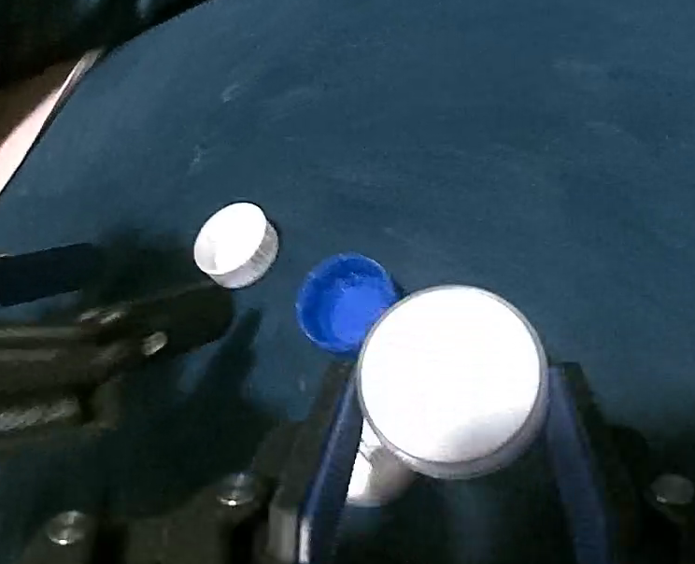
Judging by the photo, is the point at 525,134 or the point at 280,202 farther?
the point at 280,202

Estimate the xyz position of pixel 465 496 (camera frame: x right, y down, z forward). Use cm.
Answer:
(2.8, 5.5, 13.7)

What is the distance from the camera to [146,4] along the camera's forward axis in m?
0.370

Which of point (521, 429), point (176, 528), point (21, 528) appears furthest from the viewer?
point (21, 528)

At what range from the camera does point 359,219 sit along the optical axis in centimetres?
19.5

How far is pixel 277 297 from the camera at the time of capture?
0.635 feet

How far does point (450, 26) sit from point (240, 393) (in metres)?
0.169

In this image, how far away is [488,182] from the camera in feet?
0.585

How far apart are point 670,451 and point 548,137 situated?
0.352 feet

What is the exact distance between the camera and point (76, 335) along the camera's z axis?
12.3 centimetres

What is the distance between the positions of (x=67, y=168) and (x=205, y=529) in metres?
0.305

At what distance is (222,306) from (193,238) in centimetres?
8.4

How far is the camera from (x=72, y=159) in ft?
1.064

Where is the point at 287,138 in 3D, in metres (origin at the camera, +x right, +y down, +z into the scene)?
(-0.026, -0.059, 0.233)

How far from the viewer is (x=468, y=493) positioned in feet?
0.449

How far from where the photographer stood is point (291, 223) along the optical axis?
0.681 feet

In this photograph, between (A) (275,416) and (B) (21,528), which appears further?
(B) (21,528)
